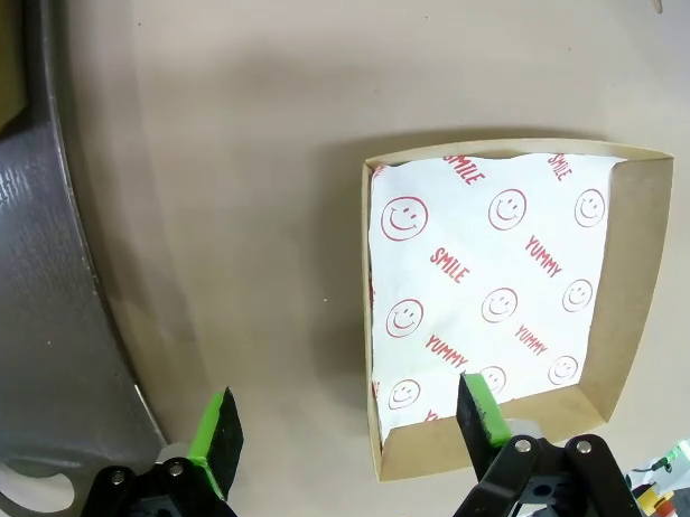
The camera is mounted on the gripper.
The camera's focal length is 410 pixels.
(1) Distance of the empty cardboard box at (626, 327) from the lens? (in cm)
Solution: That's 16.4 centimeters.
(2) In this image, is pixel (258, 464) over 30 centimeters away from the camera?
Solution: No.
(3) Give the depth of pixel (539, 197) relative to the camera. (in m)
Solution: Pixel (539, 197) sits about 0.153 meters away.
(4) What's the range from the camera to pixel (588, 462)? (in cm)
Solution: Depth: 7.7 centimeters.
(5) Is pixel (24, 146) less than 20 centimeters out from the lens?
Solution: Yes.
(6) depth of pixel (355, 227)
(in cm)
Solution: Maybe 15.2 centimeters.
